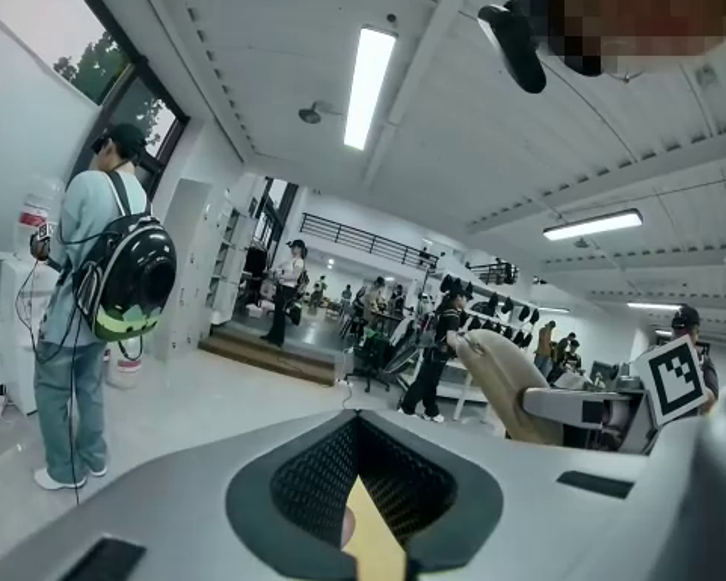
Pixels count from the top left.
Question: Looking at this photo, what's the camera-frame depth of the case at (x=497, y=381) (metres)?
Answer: Roughly 0.191 metres from the viewpoint.

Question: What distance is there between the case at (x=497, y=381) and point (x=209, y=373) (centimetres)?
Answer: Looks like 260.3 centimetres.

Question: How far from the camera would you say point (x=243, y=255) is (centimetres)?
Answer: 294.1 centimetres from the camera.

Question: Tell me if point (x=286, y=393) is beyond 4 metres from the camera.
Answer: no

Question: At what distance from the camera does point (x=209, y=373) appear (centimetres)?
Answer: The depth is 199.9 centimetres.

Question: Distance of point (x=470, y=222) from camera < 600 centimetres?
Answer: yes

